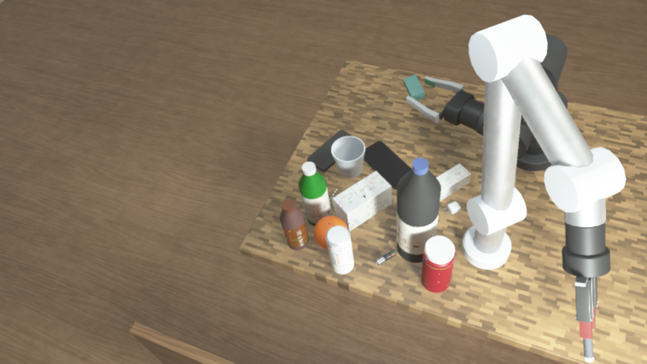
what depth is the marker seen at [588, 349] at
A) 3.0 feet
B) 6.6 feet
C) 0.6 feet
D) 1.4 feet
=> A
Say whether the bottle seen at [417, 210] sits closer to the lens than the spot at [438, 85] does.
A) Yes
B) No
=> A
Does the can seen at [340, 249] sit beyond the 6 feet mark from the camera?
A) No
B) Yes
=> A
